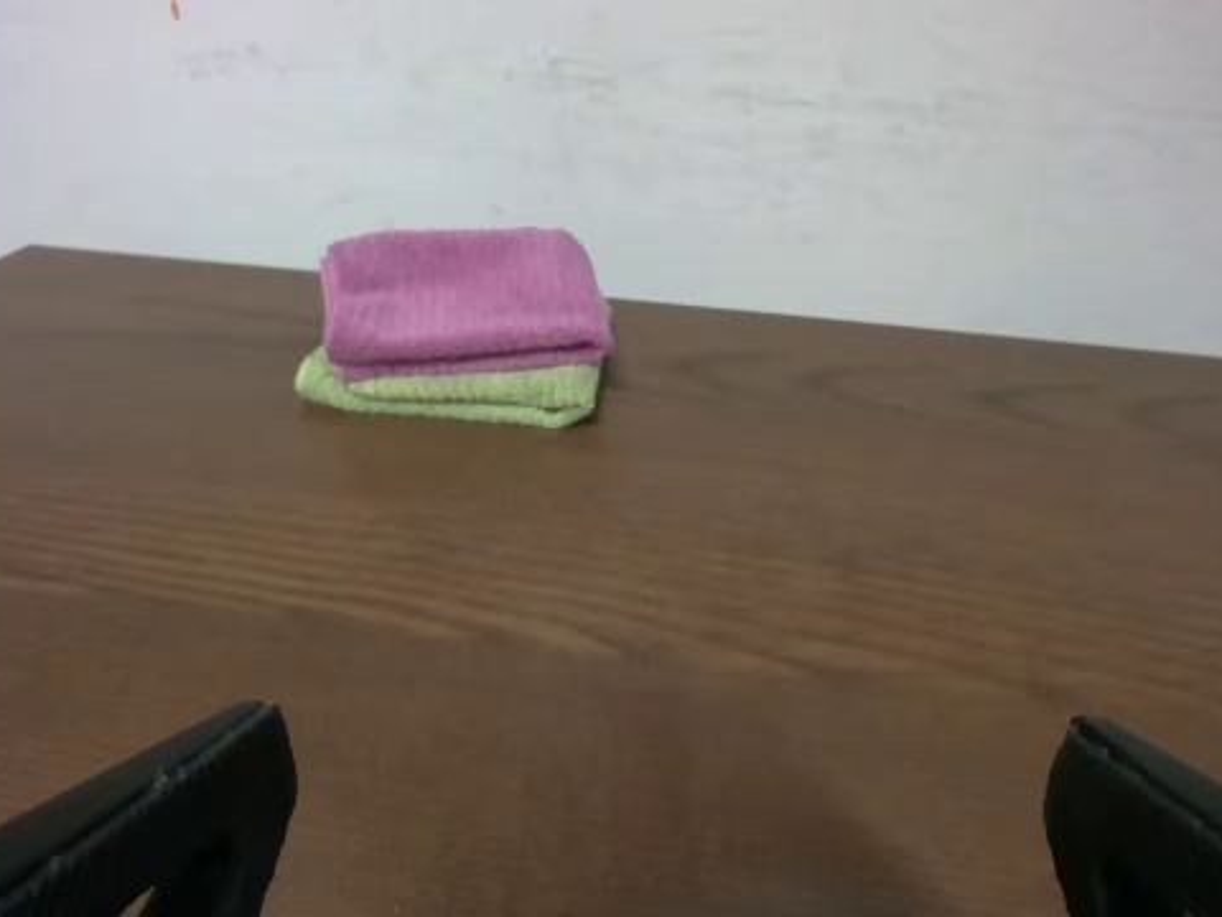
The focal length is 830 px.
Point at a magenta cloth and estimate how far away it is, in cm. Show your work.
Pixel: (469, 301)
Opposite edges: (327, 309), (599, 290)
Size in pixels = √((599 - 327)² + (309 - 290)²) = 273 px
True size ≈ 15.1 cm
Distance = focal length × true size / size in pixels = 830 × 15.1 / 273 = 45.9 cm
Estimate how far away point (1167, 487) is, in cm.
45.0
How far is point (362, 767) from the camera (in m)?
0.277
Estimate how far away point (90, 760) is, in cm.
27.2
